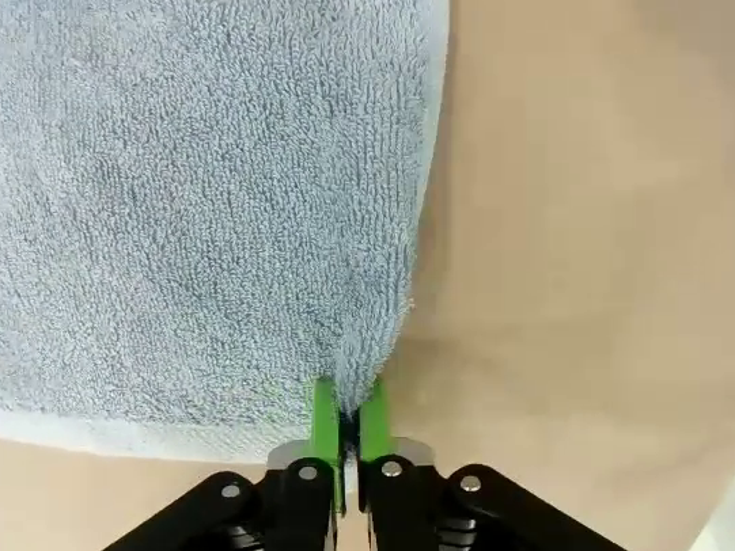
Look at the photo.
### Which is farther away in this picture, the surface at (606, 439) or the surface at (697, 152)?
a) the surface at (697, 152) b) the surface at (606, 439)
b

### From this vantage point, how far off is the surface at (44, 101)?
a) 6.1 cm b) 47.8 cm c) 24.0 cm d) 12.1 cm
d

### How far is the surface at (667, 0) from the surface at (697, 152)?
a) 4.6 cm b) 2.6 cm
a

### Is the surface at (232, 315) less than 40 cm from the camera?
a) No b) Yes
b

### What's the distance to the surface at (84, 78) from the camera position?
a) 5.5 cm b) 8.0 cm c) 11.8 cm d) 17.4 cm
c

